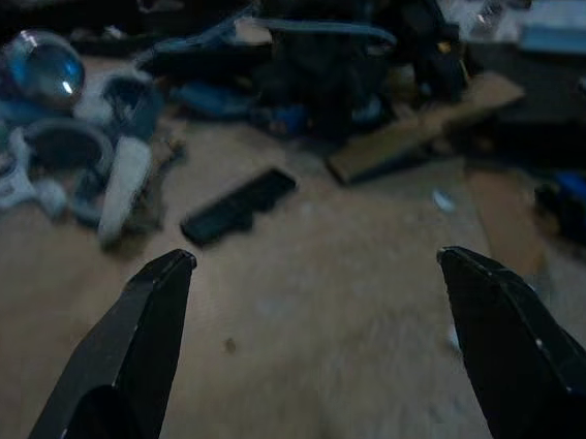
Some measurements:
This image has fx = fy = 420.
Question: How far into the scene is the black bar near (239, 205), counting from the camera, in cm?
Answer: 28.4

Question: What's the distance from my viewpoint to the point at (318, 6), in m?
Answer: 0.298

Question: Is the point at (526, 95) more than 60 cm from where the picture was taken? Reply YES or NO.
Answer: NO

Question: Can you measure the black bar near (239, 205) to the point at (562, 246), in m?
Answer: 0.199

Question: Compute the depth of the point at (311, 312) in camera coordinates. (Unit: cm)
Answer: 21.8

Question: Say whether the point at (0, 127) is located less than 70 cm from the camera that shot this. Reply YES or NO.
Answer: YES

